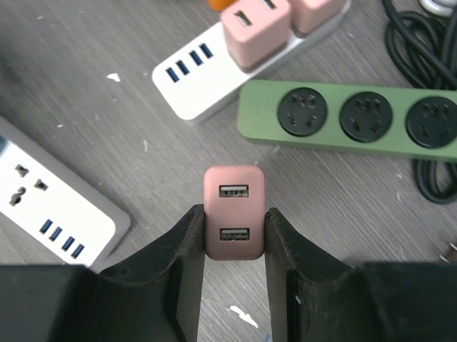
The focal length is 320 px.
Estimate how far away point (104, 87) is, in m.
0.269
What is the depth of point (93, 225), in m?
0.241
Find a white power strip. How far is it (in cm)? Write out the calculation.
Position in the image: (28, 185)
Edge pixels: (8, 217), (53, 157)
Apparent size = sqrt((53 - 8)^2 + (217 - 157)^2) = 75 px
True size: about 5.7 cm
Depth = focal length * true size / apparent size = 320 * 5.7 / 75 = 24.3 cm
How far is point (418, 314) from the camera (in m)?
0.030
